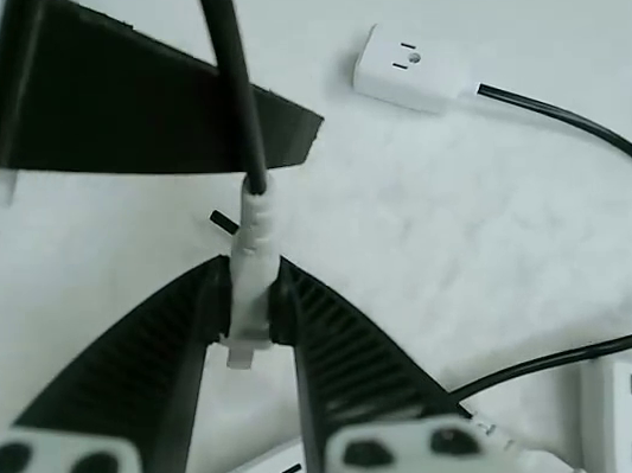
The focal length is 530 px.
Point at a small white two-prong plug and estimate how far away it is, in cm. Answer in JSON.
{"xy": [250, 237], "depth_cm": 12.6}
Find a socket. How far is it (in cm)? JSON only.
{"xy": [407, 65], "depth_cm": 25.7}
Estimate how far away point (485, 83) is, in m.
0.28
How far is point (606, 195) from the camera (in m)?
0.24
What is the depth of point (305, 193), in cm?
25.7
